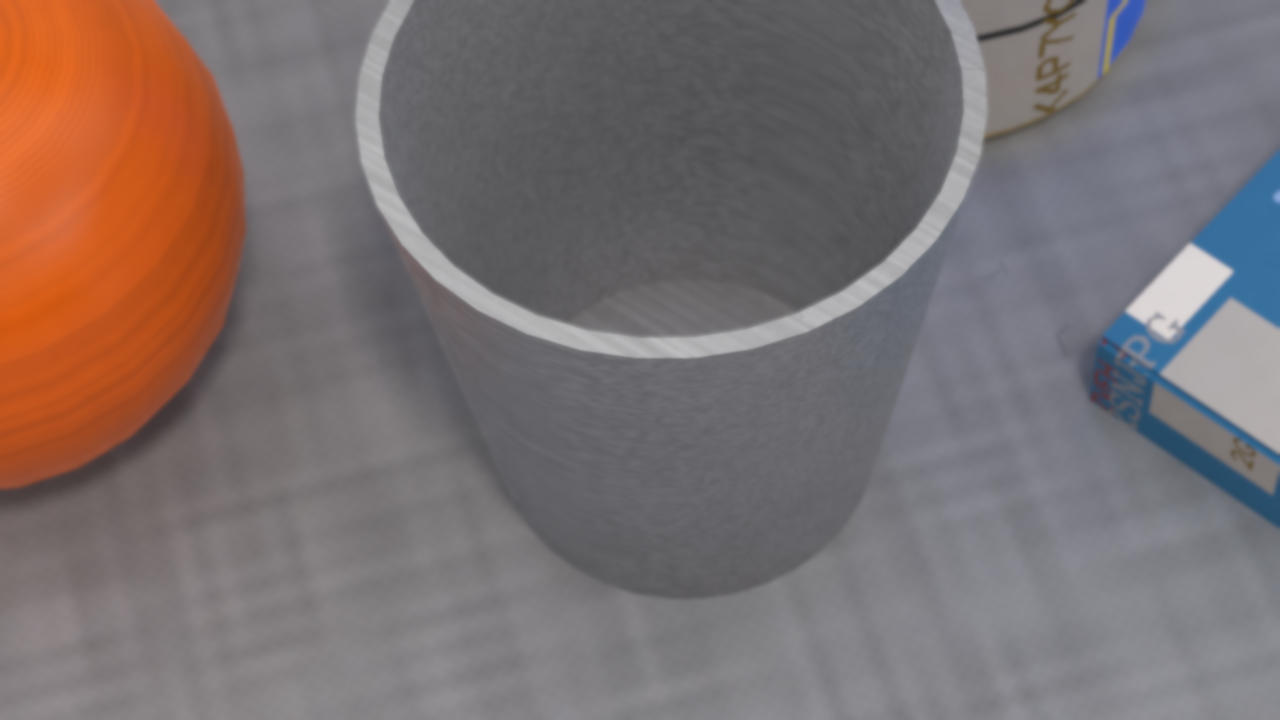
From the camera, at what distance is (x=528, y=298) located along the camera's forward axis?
0.46 m

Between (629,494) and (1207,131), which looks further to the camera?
(1207,131)

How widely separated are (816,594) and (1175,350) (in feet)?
0.21

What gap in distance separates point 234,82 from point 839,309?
16.2 cm

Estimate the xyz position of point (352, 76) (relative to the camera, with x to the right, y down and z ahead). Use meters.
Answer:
(-0.047, -0.046, 0.509)

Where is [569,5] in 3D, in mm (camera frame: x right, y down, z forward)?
(-10, -49, 434)

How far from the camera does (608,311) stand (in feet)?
1.56

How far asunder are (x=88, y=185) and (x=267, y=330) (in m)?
0.07

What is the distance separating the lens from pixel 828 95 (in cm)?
44.0

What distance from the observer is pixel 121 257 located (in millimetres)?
422

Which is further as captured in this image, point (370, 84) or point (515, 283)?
point (515, 283)

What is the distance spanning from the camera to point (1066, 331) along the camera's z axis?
1.563ft

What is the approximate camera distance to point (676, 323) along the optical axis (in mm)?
475

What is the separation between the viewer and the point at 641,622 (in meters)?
0.45

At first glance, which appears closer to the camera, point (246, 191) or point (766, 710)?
point (766, 710)

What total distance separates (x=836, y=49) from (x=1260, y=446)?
0.08 metres

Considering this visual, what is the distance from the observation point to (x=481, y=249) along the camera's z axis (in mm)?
446

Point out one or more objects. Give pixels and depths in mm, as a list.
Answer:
- cup (676, 235): 472 mm
